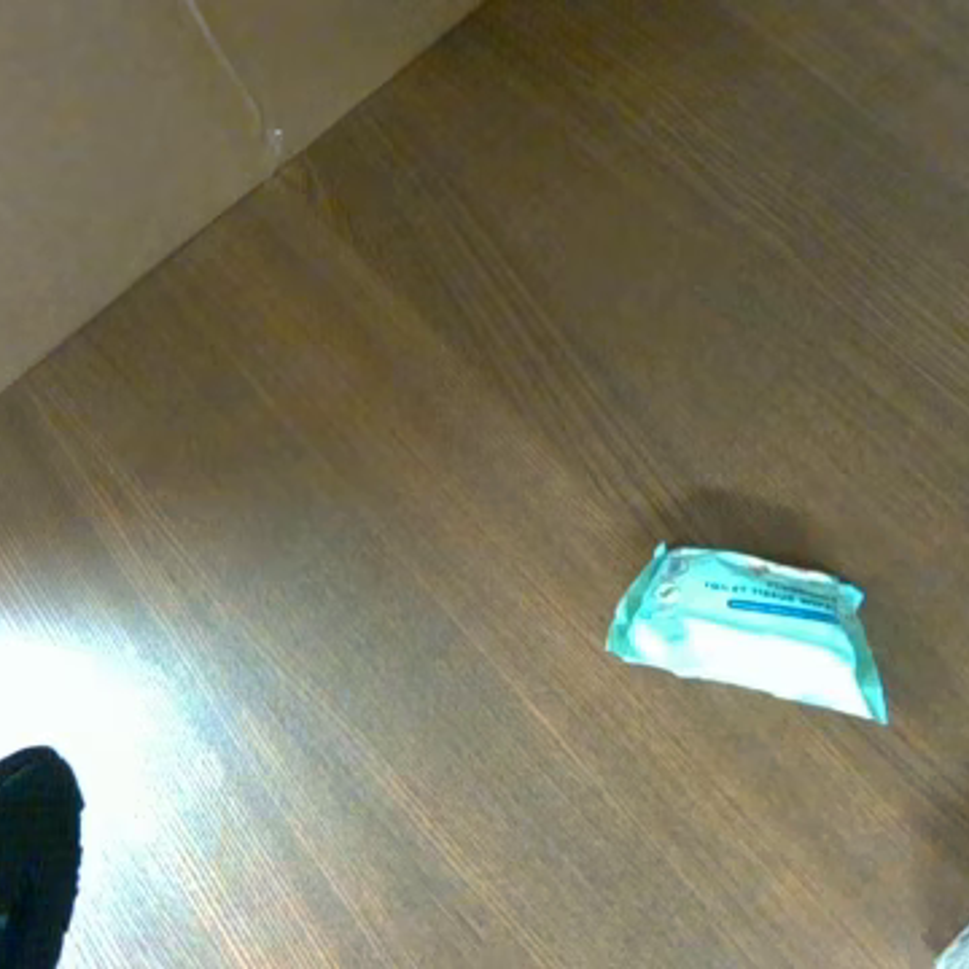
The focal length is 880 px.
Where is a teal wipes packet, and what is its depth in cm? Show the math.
Position in the image: (741, 620)
Endpoints: (626, 595), (870, 651)
Size in pixels = sqrt((870 - 626)^2 + (651 - 595)^2) = 250 px
Actual size ≈ 11.2 cm
Depth = focal length * actual size / size in pixels = 880 * 11.2 / 250 = 39.4 cm
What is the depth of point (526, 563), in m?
0.456
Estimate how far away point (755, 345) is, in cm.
47.9
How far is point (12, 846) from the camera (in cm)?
6.7
